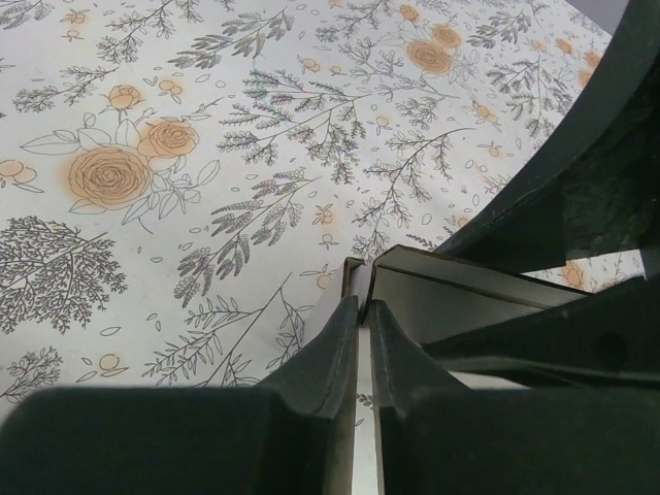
> Report the depth value at the spot at (137, 431). Use metres. Just the number.
0.033
> Report the depth value at the spot at (171, 295). Use metres. Just the number.
0.224
> Report the depth value at the spot at (74, 314). Use metres. Just the number.
0.210
> Report the depth value at the spot at (363, 466). Use metres. Just the number.
0.204
